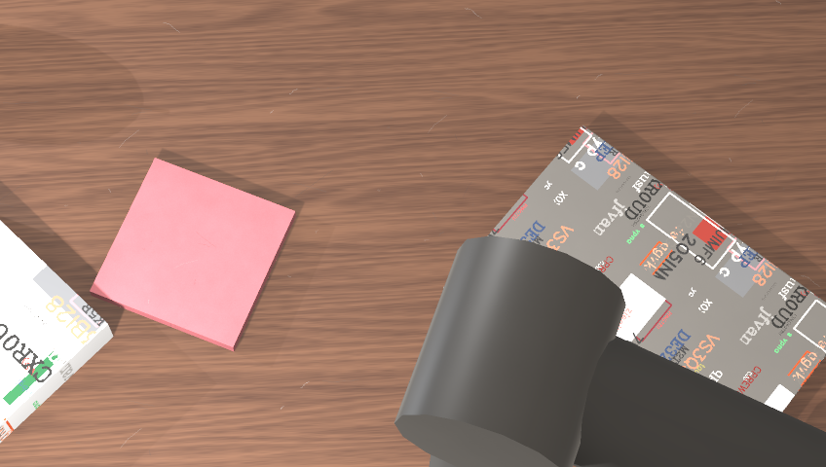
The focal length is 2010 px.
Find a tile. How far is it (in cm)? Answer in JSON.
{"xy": [193, 254], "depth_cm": 139.8}
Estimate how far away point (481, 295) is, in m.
0.687
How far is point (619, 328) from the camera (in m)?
1.376
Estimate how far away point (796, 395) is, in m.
1.375
